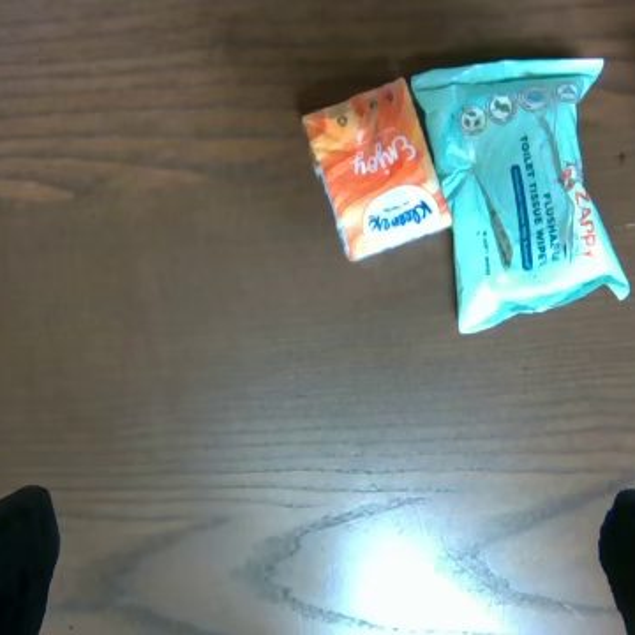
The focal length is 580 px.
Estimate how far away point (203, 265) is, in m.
0.309
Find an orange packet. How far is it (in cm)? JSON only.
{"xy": [374, 164], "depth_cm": 27.1}
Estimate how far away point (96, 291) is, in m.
0.312
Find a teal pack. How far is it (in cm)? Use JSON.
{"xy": [535, 253], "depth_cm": 25.8}
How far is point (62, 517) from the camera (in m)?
0.316
